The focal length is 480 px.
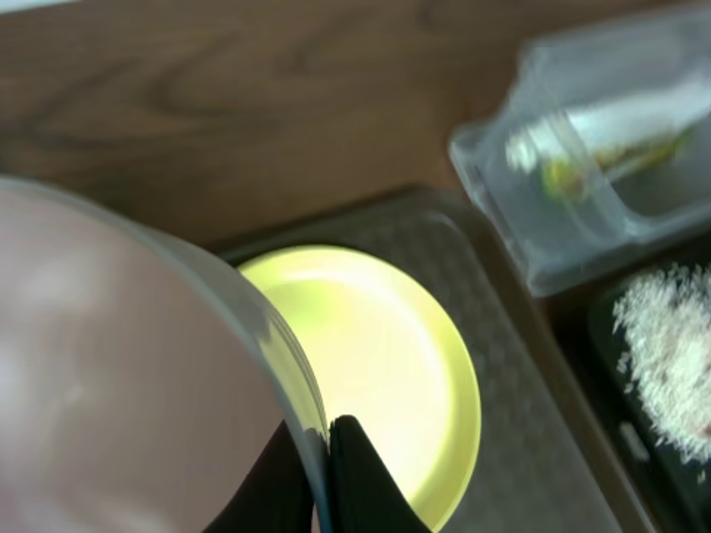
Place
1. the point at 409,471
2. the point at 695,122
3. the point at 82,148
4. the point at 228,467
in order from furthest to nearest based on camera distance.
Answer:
the point at 695,122 > the point at 82,148 > the point at 409,471 > the point at 228,467

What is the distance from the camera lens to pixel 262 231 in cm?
32.5

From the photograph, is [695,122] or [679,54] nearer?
[679,54]

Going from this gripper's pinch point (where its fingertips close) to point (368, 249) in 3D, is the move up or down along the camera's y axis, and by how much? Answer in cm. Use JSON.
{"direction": "up", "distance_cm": 4.6}

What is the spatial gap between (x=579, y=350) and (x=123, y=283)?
0.302m

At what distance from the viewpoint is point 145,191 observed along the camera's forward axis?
316 millimetres

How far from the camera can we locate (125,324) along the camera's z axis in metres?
0.111

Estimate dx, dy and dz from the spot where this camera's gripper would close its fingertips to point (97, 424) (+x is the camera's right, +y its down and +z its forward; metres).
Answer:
(-0.055, 0.004, 0.016)

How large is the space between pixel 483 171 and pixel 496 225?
0.149ft

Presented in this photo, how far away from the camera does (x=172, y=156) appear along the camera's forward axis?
32.9cm

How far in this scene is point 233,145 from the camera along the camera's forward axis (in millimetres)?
342

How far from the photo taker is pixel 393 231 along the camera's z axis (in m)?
0.344

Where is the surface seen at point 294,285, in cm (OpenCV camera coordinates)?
(-4.0, 1.2, 30.9)

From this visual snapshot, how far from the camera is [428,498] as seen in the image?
0.936 feet

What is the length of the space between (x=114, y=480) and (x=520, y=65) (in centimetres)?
44.2

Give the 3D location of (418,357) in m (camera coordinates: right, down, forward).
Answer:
(0.040, 0.059, 0.316)

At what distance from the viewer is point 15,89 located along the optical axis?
0.318 meters

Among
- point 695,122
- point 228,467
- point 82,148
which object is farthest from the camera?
point 695,122

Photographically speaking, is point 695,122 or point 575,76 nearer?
point 575,76

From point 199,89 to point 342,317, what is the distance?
0.201 m

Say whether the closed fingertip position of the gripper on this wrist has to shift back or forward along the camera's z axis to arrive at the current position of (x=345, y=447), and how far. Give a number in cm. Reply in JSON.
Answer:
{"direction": "back", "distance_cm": 1.8}

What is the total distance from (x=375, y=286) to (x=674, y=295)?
0.239m

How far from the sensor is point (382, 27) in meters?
0.411

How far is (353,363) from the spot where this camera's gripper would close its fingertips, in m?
0.211

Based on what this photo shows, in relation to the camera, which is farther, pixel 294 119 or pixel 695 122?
pixel 695 122

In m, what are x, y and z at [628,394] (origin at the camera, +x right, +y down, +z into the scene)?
(0.190, 0.090, 0.347)

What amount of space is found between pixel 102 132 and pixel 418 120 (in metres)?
0.235
